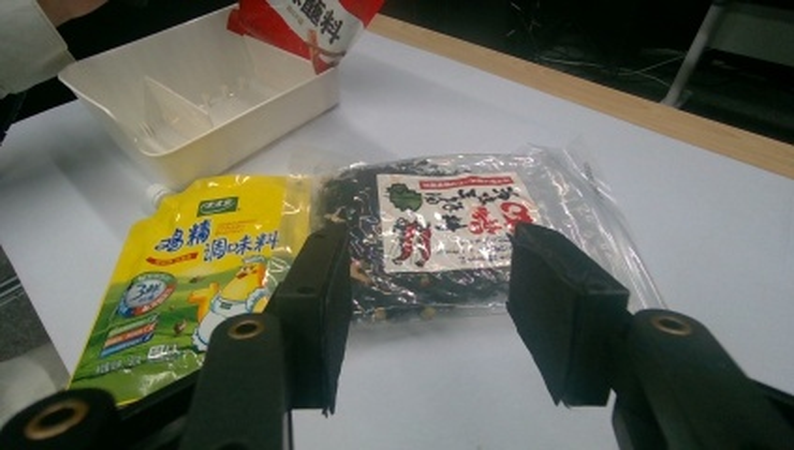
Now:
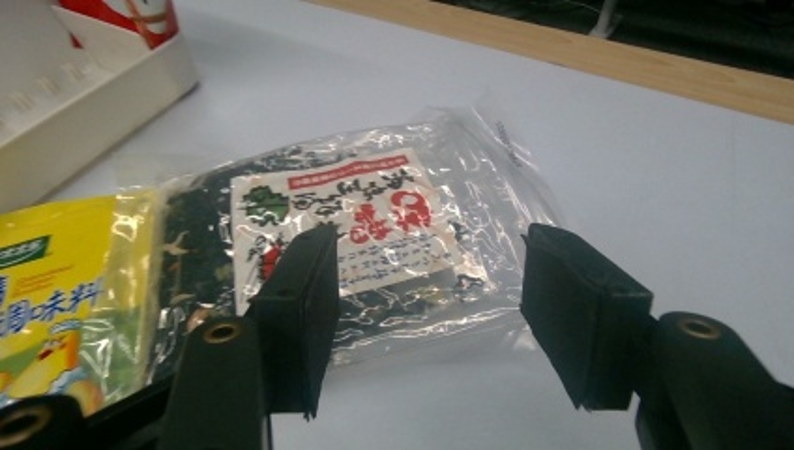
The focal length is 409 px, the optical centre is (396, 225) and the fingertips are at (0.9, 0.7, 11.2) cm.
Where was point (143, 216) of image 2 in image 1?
[305, 193]
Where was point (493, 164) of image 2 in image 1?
[581, 193]
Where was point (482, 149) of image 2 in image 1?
[572, 181]
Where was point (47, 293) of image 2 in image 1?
[239, 236]
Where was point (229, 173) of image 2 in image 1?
[374, 171]
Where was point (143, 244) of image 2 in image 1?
[305, 213]
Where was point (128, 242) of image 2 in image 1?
[295, 210]
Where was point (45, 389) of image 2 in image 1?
[245, 298]
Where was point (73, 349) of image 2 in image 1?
[262, 275]
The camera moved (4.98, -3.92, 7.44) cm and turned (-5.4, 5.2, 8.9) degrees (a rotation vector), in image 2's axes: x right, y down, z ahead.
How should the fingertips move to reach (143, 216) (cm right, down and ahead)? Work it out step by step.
In image 1: (305, 193)
Lens distortion: small
Corrected for the turn = (305, 193) rotated by (5.4, -5.2, -8.9) degrees = (257, 171)
Shift in x = 257 - 143 = 114 px
Pixels from centre = 257 - 396 = -139 px
Depth = (focal length * move right - pixels from centre * move ahead) / shift = (409 * 4.98 - (-139) * 7.44) / 114 = (2036.82 - (-1034.16)) / 114 = 3070.98 / 114 = 26.9 cm
Right of the camera ~ -16.8 cm
Down from the camera ~ -0.6 cm
From the fingertips = (right, down, depth) - fingertips = (-16.8, -0.6, 26.9) - (0.9, 0.7, 11.2) = (-17.7, -1.3, 15.7) cm
Would the fingertips close on that exact spot? no
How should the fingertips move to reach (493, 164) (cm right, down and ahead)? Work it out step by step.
In image 1: (581, 193)
Lens distortion: small
Corrected for the turn = (581, 193) rotated by (5.4, -5.2, -8.9) degrees = (531, 131)
Shift in x = 531 - 493 = 38 px
Pixels from centre = 531 - 396 = 135 px
Depth = (focal length * move right - pixels from centre * move ahead) / shift = (409 * 4.98 - 135 * 7.44) / 38 = (2036.82 - 1004.4) / 38 = 1032.42 / 38 = 27.2 cm
Right of the camera = (x - centre x) * depth / focal length = (493 - 396) * 27.2 / 409 = 6.5 cm
Down from the camera = (y - centre y) * depth / focal length = (164 - 225) * 27.2 / 409 = -4.1 cm
From the fingertips = (right, down, depth) - fingertips = (6.5, -4.1, 27.2) - (0.9, 0.7, 11.2) = (5.6, -4.8, 16.0) cm
Would the fingertips close on that exact spot? no
